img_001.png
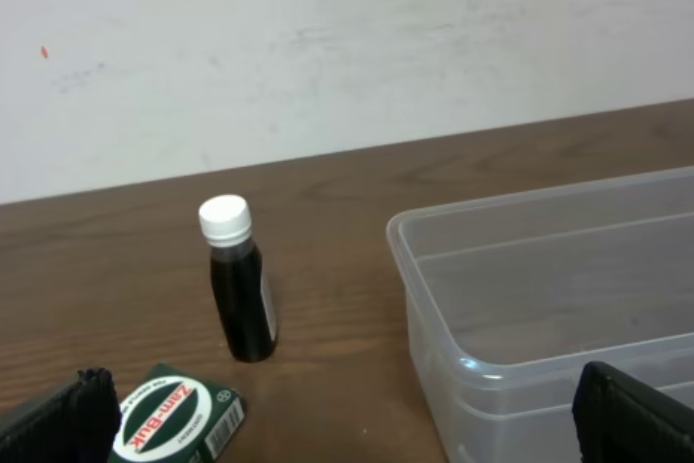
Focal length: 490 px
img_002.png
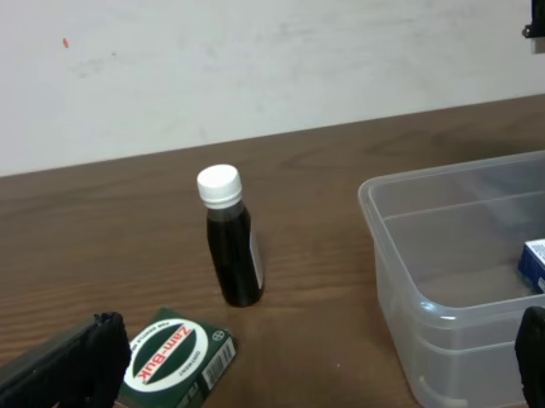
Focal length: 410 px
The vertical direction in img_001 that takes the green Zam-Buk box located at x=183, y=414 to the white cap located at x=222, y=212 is up.
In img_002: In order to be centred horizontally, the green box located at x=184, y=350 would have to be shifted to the right.
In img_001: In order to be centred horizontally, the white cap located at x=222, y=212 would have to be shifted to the right.
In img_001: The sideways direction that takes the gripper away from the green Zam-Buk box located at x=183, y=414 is right.
